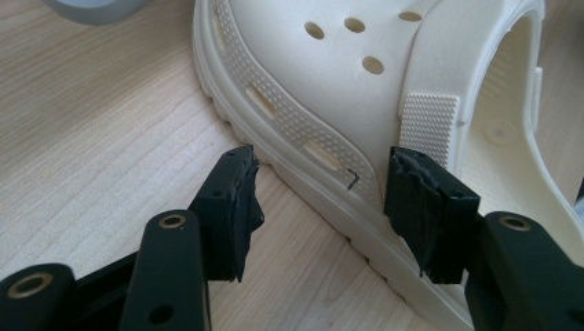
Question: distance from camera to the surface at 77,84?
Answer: The camera sees the surface at 77,84 at a depth of 14.6cm.

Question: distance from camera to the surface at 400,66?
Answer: The camera sees the surface at 400,66 at a depth of 11.9cm.

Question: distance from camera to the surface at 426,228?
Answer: The camera sees the surface at 426,228 at a depth of 8.0cm.

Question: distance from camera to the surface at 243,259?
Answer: The camera sees the surface at 243,259 at a depth of 8.6cm.

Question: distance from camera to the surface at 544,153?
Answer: The camera sees the surface at 544,153 at a depth of 24.0cm.

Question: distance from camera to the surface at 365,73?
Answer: The camera sees the surface at 365,73 at a depth of 12.2cm.

